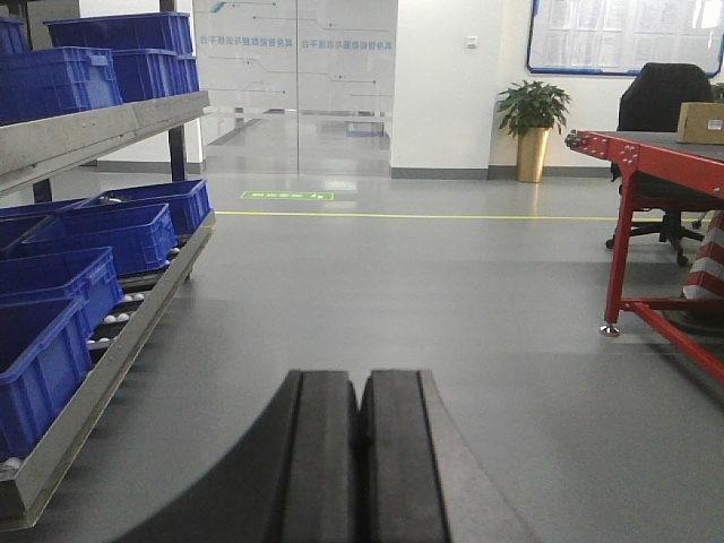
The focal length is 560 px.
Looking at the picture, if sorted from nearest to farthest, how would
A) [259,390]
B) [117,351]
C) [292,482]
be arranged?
[292,482], [117,351], [259,390]

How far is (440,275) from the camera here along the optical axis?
282.6 cm

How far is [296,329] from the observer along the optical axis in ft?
7.277

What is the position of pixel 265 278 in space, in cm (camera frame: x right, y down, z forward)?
(-44.1, 14.2, 274.0)

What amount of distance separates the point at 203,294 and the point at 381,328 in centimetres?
85.8

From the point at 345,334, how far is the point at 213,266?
1010 mm

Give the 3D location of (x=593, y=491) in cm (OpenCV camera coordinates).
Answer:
(59.9, 60.9, 142.6)

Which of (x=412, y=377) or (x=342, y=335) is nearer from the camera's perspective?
(x=412, y=377)

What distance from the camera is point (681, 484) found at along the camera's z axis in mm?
1451

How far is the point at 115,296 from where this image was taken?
1.590 metres

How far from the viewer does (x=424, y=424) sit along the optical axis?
0.317 ft

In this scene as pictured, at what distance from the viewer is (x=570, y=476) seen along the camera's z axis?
147.6 cm

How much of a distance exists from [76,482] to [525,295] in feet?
6.382

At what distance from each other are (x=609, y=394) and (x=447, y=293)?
0.907 m

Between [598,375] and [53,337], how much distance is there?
1.693m

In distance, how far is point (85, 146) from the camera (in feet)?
3.858

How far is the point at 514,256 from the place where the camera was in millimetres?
3143

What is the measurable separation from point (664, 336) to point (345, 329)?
3.821 feet

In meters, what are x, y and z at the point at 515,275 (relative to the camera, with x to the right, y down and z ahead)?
(0.811, 0.129, 2.845)

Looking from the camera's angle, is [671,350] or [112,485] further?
[671,350]

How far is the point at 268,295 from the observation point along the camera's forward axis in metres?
2.538

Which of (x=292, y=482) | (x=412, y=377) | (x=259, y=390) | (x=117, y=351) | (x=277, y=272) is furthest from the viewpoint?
(x=277, y=272)
